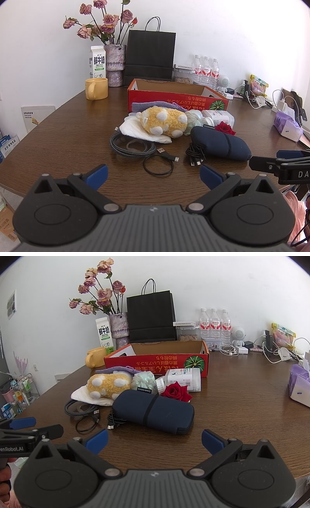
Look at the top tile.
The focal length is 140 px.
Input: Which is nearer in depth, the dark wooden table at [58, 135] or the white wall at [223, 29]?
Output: It's the dark wooden table.
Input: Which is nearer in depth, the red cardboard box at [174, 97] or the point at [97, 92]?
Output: It's the red cardboard box at [174, 97].
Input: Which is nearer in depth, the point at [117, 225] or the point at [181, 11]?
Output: It's the point at [117, 225].
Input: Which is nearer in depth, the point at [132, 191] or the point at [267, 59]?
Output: It's the point at [132, 191].
